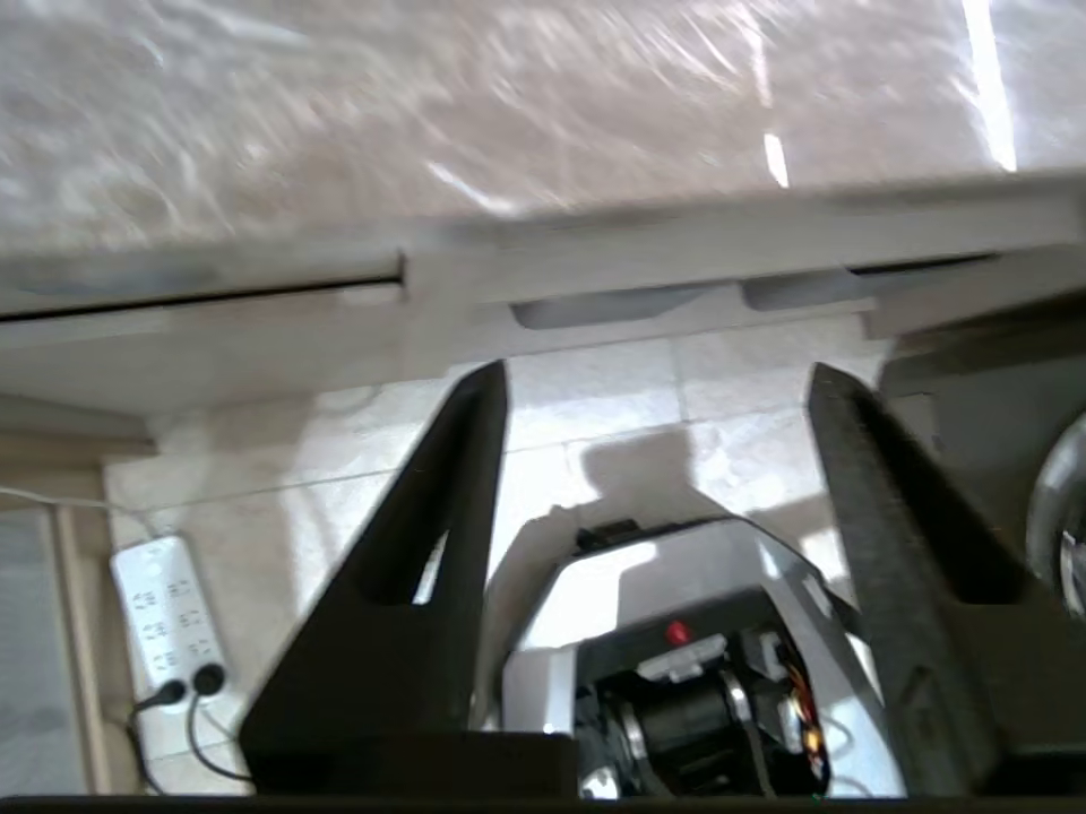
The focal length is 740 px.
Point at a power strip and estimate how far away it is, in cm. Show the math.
Location: (162, 597)
Endpoints: (143, 544), (190, 680)
Apparent span = √((190 - 143)² + (680 - 544)²) = 144 px
Physical span ≈ 19.8 cm
Depth = focal length · physical span / apparent span = 740 · 19.8 / 144 = 101.8 cm
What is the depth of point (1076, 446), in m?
0.888
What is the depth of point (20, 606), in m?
0.831
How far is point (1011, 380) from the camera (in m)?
0.990
